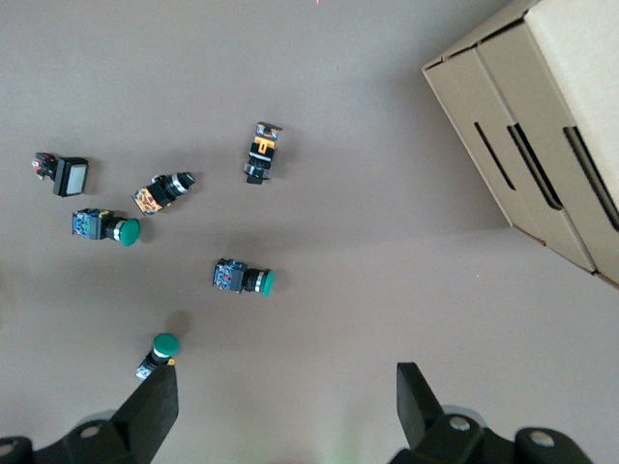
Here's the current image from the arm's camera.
pixel x=61, y=379 observed depth:
60 cm.
pixel x=259, y=225 observed depth:
52 cm.
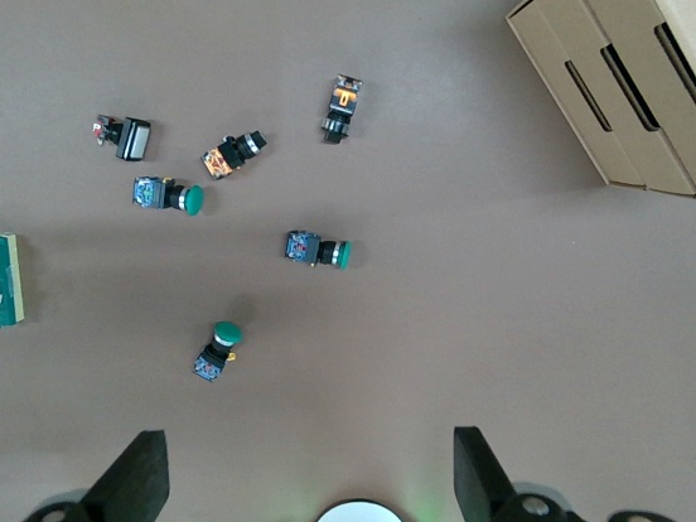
pixel x=362, y=119 observed depth:
60 cm.
pixel x=668, y=122 observed depth:
41 cm.
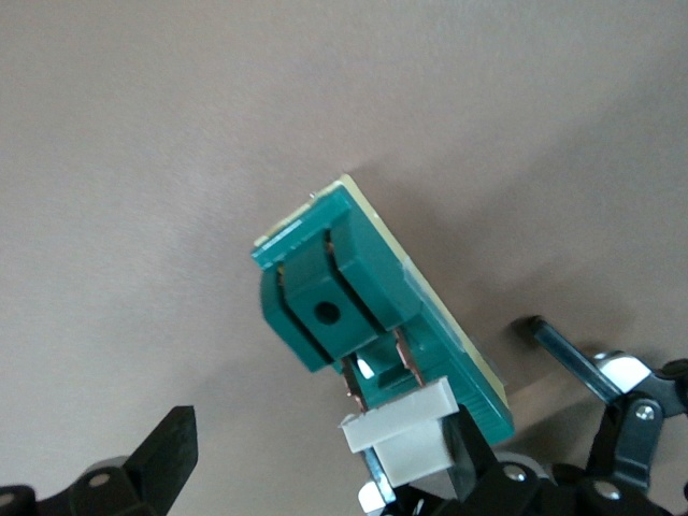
pixel x=287, y=68 observed depth:
15 cm.
pixel x=617, y=73 observed depth:
14 cm.
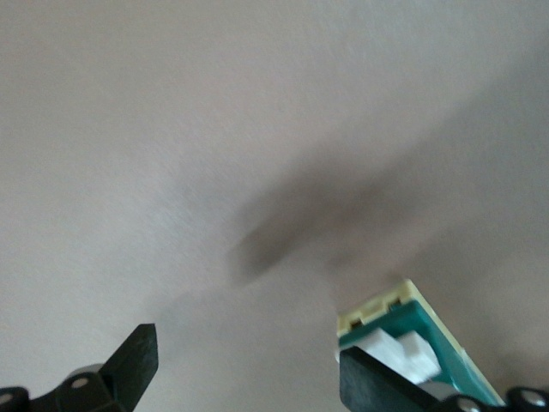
pixel x=437, y=312 observed depth:
17 cm.
pixel x=178, y=332 observed depth:
20 cm.
